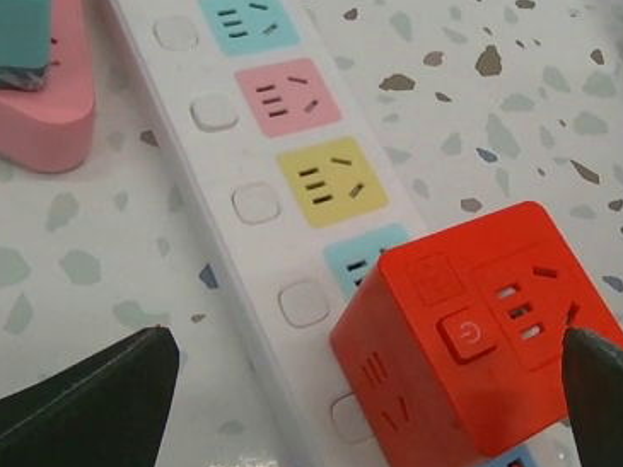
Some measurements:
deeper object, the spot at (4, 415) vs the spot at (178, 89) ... The spot at (178, 89).
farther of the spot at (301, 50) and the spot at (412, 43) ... The spot at (412, 43).
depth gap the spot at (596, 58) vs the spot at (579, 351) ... 23.6 centimeters.
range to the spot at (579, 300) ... 17.8 centimeters.
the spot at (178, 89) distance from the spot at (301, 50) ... 5.5 centimeters.
